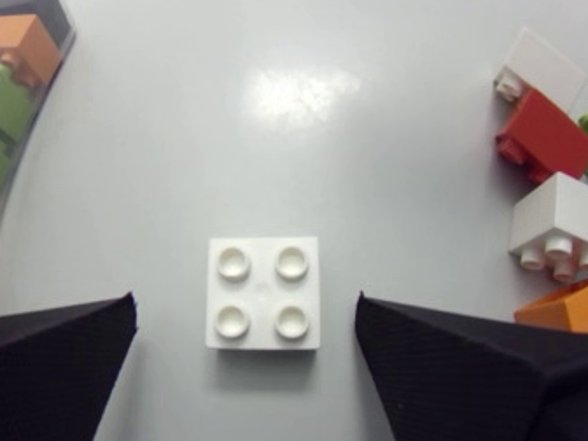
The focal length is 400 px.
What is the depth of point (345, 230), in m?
0.129
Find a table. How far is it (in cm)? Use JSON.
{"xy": [279, 76], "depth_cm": 15.4}
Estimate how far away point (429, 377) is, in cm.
6.6
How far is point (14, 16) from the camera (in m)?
0.129
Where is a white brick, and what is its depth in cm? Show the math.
Pixel: (261, 289)
Endpoints: (207, 294), (319, 294)
Size in pixels = 319 - 207 = 112 px
Actual size ≈ 3.1 cm
Depth = focal length × actual size / size in pixels = 400 × 3.1 / 112 = 11.1 cm
